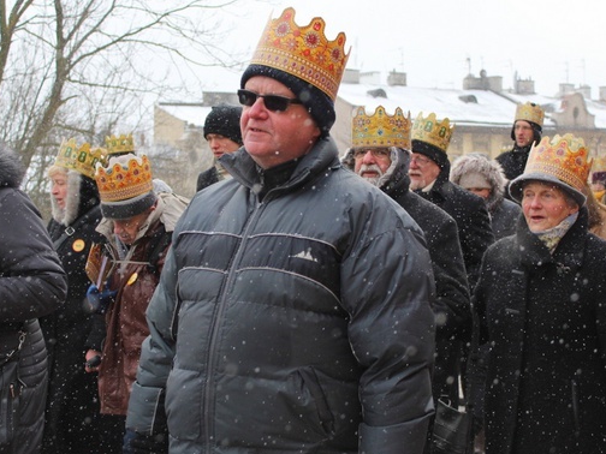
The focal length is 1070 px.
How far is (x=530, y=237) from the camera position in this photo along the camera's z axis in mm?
4734

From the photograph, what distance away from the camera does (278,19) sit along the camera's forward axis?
3.54m

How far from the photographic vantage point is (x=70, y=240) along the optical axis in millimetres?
6830

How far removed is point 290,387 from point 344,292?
1.06 ft

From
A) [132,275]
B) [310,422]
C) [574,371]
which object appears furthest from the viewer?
[132,275]

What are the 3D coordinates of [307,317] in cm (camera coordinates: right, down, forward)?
(1, 27, 314)

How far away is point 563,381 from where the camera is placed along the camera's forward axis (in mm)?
4604

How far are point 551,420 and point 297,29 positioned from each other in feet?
7.11

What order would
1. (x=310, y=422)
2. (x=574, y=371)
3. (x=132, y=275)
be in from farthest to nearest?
1. (x=132, y=275)
2. (x=574, y=371)
3. (x=310, y=422)

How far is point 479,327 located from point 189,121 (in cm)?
4314

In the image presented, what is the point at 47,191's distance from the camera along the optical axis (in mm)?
16366

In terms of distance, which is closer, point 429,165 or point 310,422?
point 310,422

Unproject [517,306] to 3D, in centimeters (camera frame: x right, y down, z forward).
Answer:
(94, 35, 469)

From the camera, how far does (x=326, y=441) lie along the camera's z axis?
3125 millimetres

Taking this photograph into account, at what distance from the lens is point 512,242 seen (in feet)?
16.0

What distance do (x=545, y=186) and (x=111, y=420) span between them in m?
3.20

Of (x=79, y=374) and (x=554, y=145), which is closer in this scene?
(x=554, y=145)

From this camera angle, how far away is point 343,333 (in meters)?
3.20

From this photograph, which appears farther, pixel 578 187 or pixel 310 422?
pixel 578 187

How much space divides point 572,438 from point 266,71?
223cm

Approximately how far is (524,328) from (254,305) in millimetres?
1900

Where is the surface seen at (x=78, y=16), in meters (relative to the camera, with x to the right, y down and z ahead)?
(-3.47, -3.26, 16.55)

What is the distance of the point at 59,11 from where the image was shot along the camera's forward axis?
16461mm
